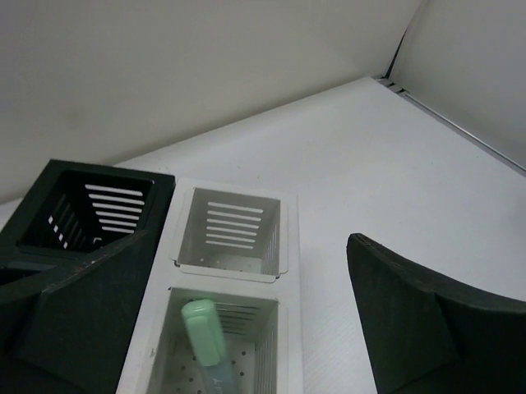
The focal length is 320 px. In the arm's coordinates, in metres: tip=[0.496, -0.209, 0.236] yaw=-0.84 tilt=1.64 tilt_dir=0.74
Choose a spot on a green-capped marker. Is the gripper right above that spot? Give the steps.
Green-capped marker: at (203, 330)
Where the gripper would land: (221, 370)
Offset right in the image: about -0.018 m
Offset up in the image: about -0.005 m (measured parallel to the ground, though from here the point appears above the landing spot)
Image right, in the arm's axes = (cos(yaw), sin(yaw)) = (cos(-0.84), sin(-0.84)) = (0.667, -0.745)
Image up, in the arm's axes = (-sin(yaw), cos(yaw)) = (0.745, 0.667)
Move = offset right * image right + offset up * image up = -0.018 * (0.667, -0.745) + (-0.005) * (0.745, 0.667) = (-0.016, 0.010) m
Goal = tip + move = (0.496, -0.209) + (-0.016, 0.010) = (0.480, -0.199) m
Length of the move = sqrt((-0.016)^2 + 0.010^2) = 0.019 m
Lined up (within 0.02 m)? 0.019 < 0.02, so yes
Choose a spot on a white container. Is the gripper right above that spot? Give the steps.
White container: at (289, 246)
Where the gripper would land: (221, 370)
Offset right in the image: about 0.041 m
Offset up in the image: about 0.056 m
Image right, in the arm's axes = (cos(yaw), sin(yaw)) = (cos(-0.84), sin(-0.84)) = (0.667, -0.745)
Image up, in the arm's axes = (-sin(yaw), cos(yaw)) = (0.745, 0.667)
Move = offset right * image right + offset up * image up = 0.041 * (0.667, -0.745) + 0.056 * (0.745, 0.667) = (0.069, 0.007) m
Goal = tip + move = (0.496, -0.209) + (0.069, 0.007) = (0.565, -0.202) m
Length of the move = sqrt(0.069^2 + 0.007^2) = 0.069 m
Lined up (within 0.02 m)? 0.069 >= 0.02, so no
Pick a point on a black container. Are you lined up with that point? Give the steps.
Black container: at (82, 185)
Where the gripper would land: (221, 370)
Offset right in the image: about -0.137 m
Offset up in the image: about 0.111 m
Image right, in the arm's axes = (cos(yaw), sin(yaw)) = (cos(-0.84), sin(-0.84)) = (0.667, -0.745)
Image up, in the arm's axes = (-sin(yaw), cos(yaw)) = (0.745, 0.667)
Move = offset right * image right + offset up * image up = -0.137 * (0.667, -0.745) + 0.111 * (0.745, 0.667) = (-0.009, 0.176) m
Goal = tip + move = (0.496, -0.209) + (-0.009, 0.176) = (0.487, -0.033) m
Length of the move = sqrt((-0.009)^2 + 0.176^2) = 0.176 m
Lined up (within 0.02 m)? 0.176 >= 0.02, so no
